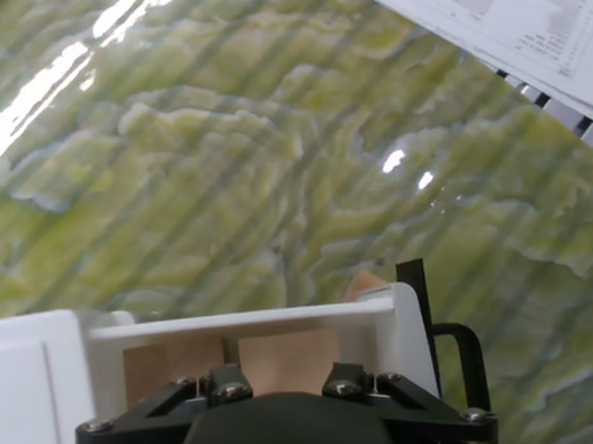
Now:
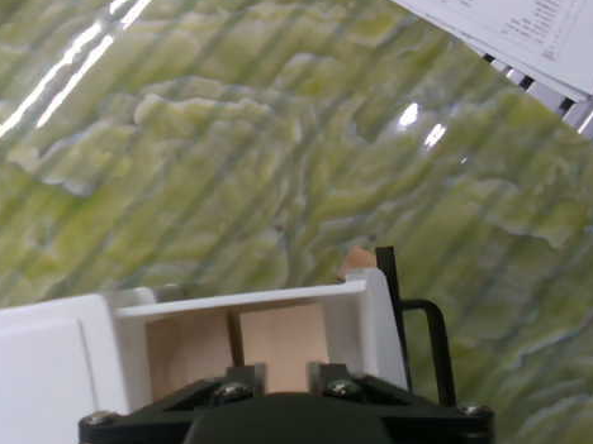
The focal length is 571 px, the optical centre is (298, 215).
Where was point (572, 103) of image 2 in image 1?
[590, 122]
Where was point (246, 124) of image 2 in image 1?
[243, 137]
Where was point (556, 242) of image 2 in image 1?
[580, 269]
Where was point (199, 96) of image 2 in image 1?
[191, 107]
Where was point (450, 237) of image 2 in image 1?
[465, 263]
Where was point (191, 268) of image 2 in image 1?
[177, 295]
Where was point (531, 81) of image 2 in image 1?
[547, 99]
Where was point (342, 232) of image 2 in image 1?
[347, 256]
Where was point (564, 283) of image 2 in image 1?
[590, 316]
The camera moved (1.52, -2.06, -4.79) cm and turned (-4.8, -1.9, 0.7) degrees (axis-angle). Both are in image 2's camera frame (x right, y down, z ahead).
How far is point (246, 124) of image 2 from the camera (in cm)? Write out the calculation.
Match in image 1: (243, 137)
Lens distortion: small
Without the rotation = (243, 137) rotated by (4.8, 1.9, -0.7) degrees = (260, 88)
Parallax in y = 88 - 124 = -36 px
Pixels from centre = 88 - 215 = -127 px
Depth = (focal length × move down - pixels from centre × move ahead) / parallax = (571 × (-2.06) - (-127) × (-4.79)) / (-36) = (-1176.26 - 608.33) / (-36) = -1784.59 / (-36) = 49.6 cm
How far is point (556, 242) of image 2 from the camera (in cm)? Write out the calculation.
Match in image 1: (580, 269)
Lens distortion: small
Without the rotation = (580, 269) rotated by (4.8, 1.9, -0.7) degrees = (603, 218)
Parallax in x = 603 - 556 = 47 px
Pixels from centre = 603 - 298 = 305 px
Depth = (focal length × move right - pixels from centre × move ahead) / parallax = (571 × 1.52 - 305 × (-4.79)) / 47 = (867.92 - (-1460.95)) / 47 = 2328.87 / 47 = 49.6 cm
